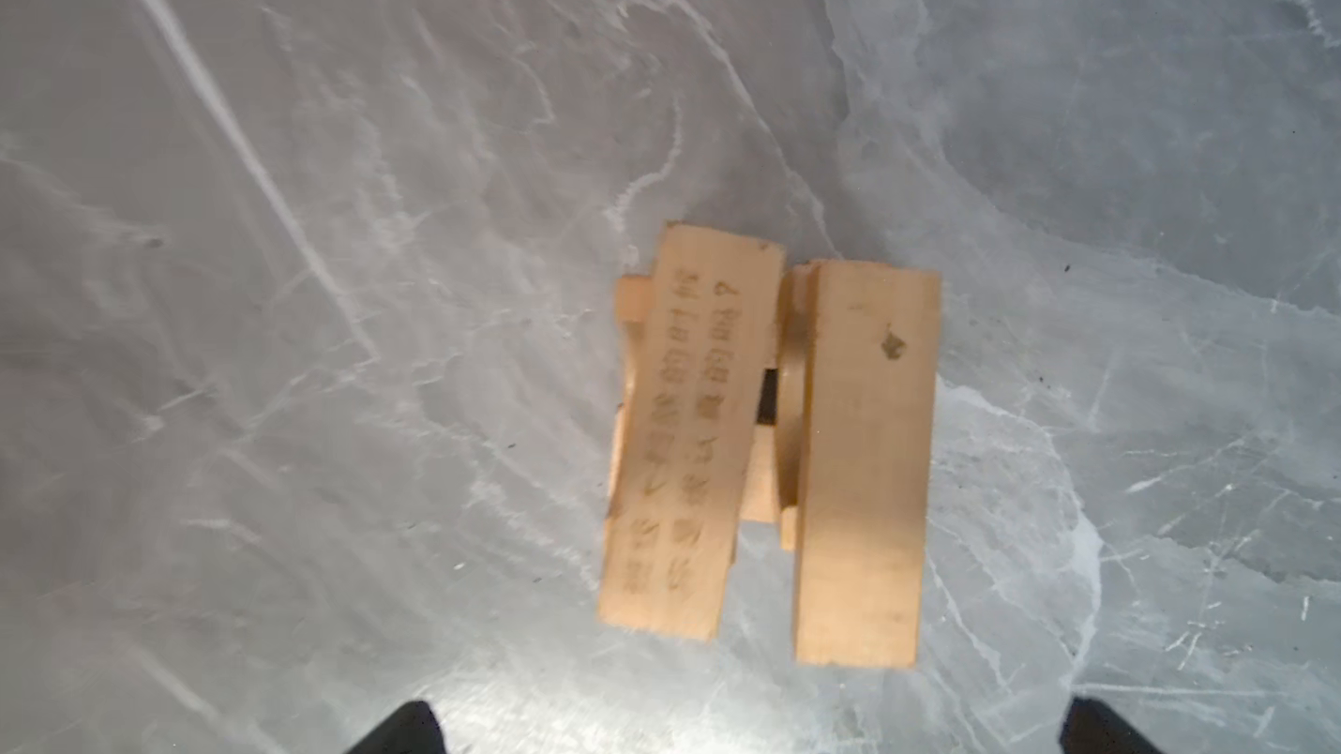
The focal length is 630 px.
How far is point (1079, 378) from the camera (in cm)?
20.1
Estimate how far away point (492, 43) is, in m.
0.190
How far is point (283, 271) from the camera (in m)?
0.192
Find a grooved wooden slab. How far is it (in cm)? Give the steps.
Position in the image: (706, 338)
Opposite edges: (650, 629), (725, 233)
Size in pixels = √((725 − 650)² + (629 − 233)²) = 403 px
Real size ≈ 7.5 cm
Depth = focal length × real size / size in pixels = 630 × 7.5 / 403 = 11.7 cm
